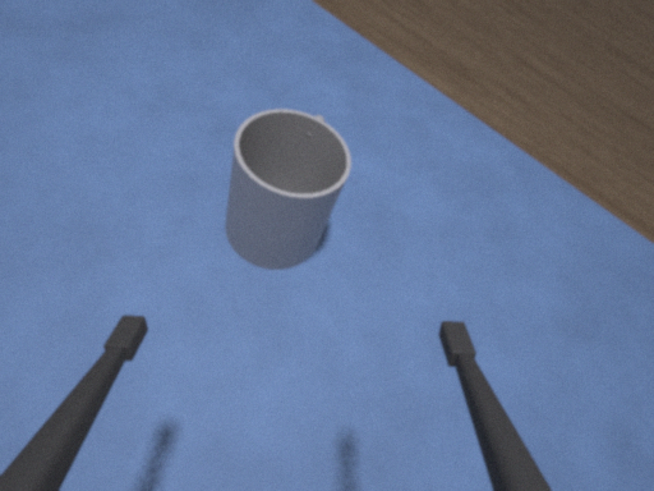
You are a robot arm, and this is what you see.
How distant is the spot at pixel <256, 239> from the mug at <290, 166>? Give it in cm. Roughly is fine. About 8 cm
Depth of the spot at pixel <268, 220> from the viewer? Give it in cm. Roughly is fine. About 31 cm
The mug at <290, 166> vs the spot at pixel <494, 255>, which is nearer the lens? The mug at <290, 166>
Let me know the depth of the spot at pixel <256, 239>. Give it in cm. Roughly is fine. About 33 cm
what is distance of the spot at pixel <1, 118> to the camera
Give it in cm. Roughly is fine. About 37 cm
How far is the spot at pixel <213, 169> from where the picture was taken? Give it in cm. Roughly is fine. About 40 cm
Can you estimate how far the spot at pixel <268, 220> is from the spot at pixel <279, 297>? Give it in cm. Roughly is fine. About 7 cm
